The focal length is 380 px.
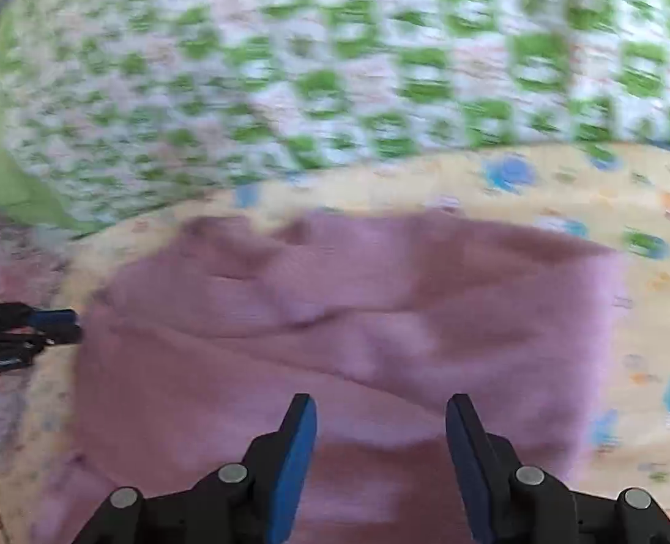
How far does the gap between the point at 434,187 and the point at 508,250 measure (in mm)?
92

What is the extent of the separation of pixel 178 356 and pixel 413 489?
204mm

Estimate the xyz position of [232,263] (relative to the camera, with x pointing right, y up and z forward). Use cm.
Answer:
(-8.2, 0.8, 29.5)

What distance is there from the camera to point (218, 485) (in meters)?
0.07

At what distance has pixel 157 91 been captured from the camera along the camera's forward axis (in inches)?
11.68

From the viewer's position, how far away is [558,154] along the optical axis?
0.23 m

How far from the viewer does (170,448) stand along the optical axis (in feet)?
0.80

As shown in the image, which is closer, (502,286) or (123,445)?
(502,286)

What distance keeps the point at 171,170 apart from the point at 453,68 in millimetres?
309

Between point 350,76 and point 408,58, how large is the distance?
46mm

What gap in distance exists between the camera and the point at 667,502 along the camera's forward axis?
10.2 centimetres

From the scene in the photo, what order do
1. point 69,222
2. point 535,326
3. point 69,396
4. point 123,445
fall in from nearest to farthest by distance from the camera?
point 535,326 < point 123,445 < point 69,396 < point 69,222

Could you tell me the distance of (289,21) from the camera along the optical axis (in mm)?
228

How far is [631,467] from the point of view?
122 millimetres

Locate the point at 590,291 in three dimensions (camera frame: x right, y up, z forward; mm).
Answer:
(125, -7, 155)

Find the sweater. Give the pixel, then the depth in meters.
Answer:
[359, 320], 0.218 meters

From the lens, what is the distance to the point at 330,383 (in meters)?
0.21

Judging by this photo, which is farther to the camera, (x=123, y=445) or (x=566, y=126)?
(x=123, y=445)
